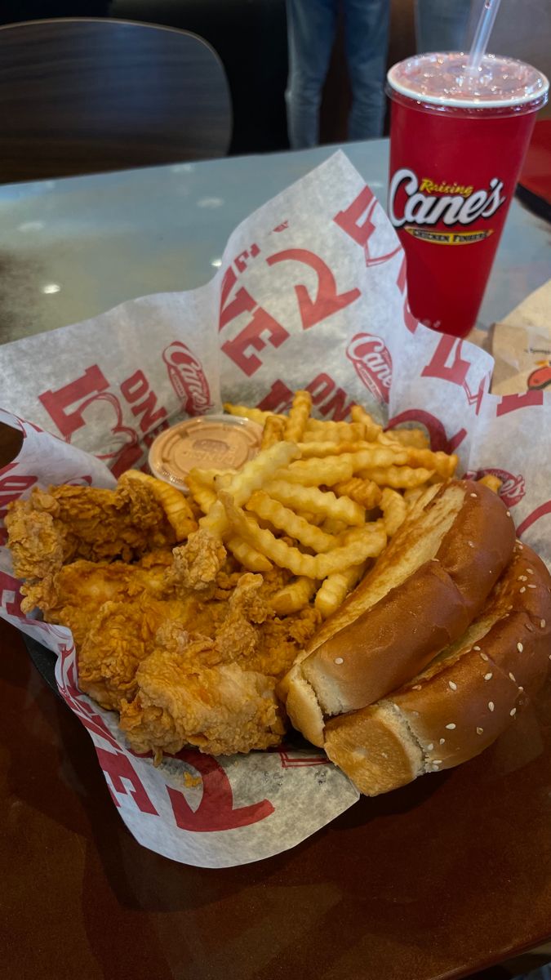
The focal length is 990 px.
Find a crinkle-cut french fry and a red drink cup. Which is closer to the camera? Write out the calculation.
Crinkle-cut french fry: pixel (299, 558), depth ≈ 47.1 cm
Red drink cup: pixel (456, 175), depth ≈ 56.2 cm
Depths: 47.1 < 56.2
Closer: crinkle-cut french fry
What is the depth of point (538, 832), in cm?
41.5
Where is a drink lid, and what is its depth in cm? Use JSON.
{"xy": [463, 86], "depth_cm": 55.6}
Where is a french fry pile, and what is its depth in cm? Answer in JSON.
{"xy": [317, 499], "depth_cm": 48.3}
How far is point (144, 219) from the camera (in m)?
0.789
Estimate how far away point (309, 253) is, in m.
0.590
